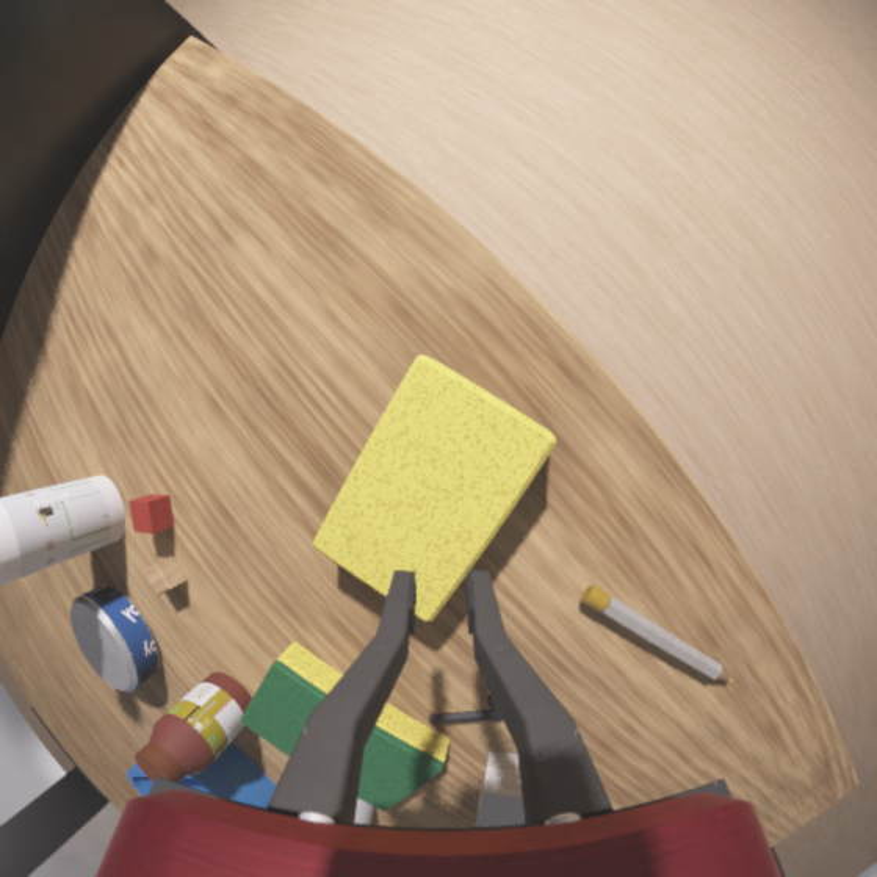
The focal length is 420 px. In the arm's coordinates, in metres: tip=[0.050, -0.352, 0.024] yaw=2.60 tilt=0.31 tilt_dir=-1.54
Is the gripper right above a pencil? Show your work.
Pencil: at (652, 633)
Going straight down, the gripper lands at: (459, 541)
Offset right in the picture ≈ 0.094 m
Offset up in the picture ≈ -0.055 m
Picture right, in the arm's axes = (cos(yaw), sin(yaw)) = (cos(2.60), sin(2.60)) = (-0.857, 0.516)
Picture up, in the arm's axes = (-sin(yaw), cos(yaw)) = (-0.516, -0.857)
Move = offset right × picture right + offset up × picture up = 0.094 × (-0.857, 0.516) + (-0.055) × (-0.516, -0.857) = (-0.052, 0.096) m
Goal = tip + move = (0.050, -0.352) + (-0.052, 0.096) = (-0.002, -0.256) m
Length of the move = √((-0.052)² + 0.096²) = 0.109 m
Lined up (within 0.02 m)? 0.109 ≥ 0.02, so no
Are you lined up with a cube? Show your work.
Cube: at (151, 514)
Going straight down, the gripper lands at: (459, 541)
Offset right in the picture ≈ -0.186 m
Offset up in the picture ≈ -0.009 m (measured parallel to the ground, though from here the point appears above the landing spot)
Picture right, in the arm's axes = (cos(yaw), sin(yaw)) = (cos(2.60), sin(2.60)) = (-0.857, 0.516)
Picture up, in the arm's axes = (-sin(yaw), cos(yaw)) = (-0.516, -0.857)
Move = offset right × picture right + offset up × picture up = -0.186 × (-0.857, 0.516) + (-0.009) × (-0.516, -0.857) = (0.164, -0.088) m
Goal = tip + move = (0.050, -0.352) + (0.164, -0.088) = (0.214, -0.440) m
Length of the move = √(0.164² + (-0.088)²) = 0.186 m
Lined up (within 0.02 m)? 0.186 ≥ 0.02, so no
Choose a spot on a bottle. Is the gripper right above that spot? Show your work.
Bottle: at (194, 729)
Going straight down, the gripper lands at: (459, 541)
Offset right in the picture ≈ -0.152 m
Offset up in the picture ≈ -0.135 m
Picture right, in the arm's axes = (cos(yaw), sin(yaw)) = (cos(2.60), sin(2.60)) = (-0.857, 0.516)
Picture up, in the arm's axes = (-sin(yaw), cos(yaw)) = (-0.516, -0.857)
Move = offset right × picture right + offset up × picture up = -0.152 × (-0.857, 0.516) + (-0.135) × (-0.516, -0.857) = (0.200, 0.037) m
Goal = tip + move = (0.050, -0.352) + (0.200, 0.037) = (0.250, -0.315) m
Length of the move = √(0.200² + 0.037²) = 0.203 m
Lined up (within 0.02 m)? 0.203 ≥ 0.02, so no
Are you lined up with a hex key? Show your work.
Hex key: at (469, 714)
Going straight down, the gripper lands at: (459, 541)
Offset right in the picture ≈ 0.004 m
Offset up in the picture ≈ -0.117 m
Picture right, in the arm's axes = (cos(yaw), sin(yaw)) = (cos(2.60), sin(2.60)) = (-0.857, 0.516)
Picture up, in the arm's axes = (-sin(yaw), cos(yaw)) = (-0.516, -0.857)
Move = offset right × picture right + offset up × picture up = 0.004 × (-0.857, 0.516) + (-0.117) × (-0.516, -0.857) = (0.057, 0.102) m
Goal = tip + move = (0.050, -0.352) + (0.057, 0.102) = (0.107, -0.250) m
Length of the move = √(0.057² + 0.102²) = 0.117 m
Lined up (within 0.02 m)? 0.117 ≥ 0.02, so no
